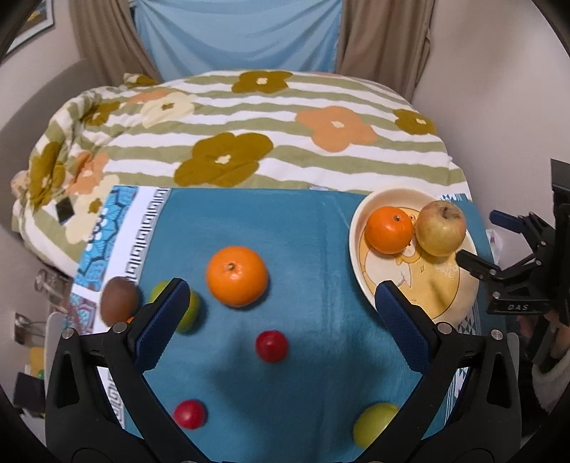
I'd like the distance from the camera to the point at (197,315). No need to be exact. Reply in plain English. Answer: About 21cm.
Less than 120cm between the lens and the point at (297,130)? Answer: yes
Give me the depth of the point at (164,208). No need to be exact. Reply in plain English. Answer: 28cm.
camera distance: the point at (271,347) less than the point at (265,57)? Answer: yes
